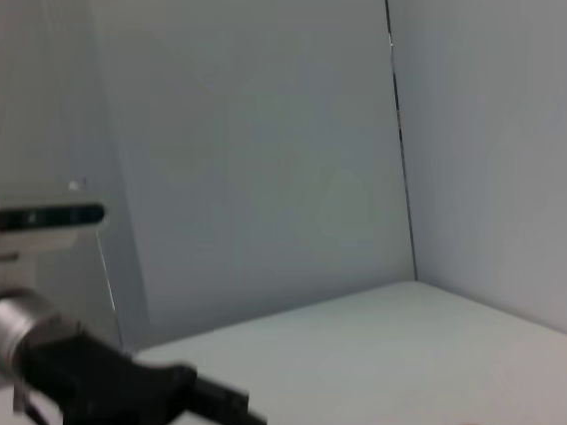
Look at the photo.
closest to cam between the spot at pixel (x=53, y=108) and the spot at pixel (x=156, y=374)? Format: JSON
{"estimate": "spot at pixel (x=156, y=374)"}
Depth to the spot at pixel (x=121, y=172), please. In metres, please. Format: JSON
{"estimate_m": 0.766}
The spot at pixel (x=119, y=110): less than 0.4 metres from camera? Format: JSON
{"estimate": false}
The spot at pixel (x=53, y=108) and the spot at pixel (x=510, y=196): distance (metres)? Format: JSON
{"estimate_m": 0.571}
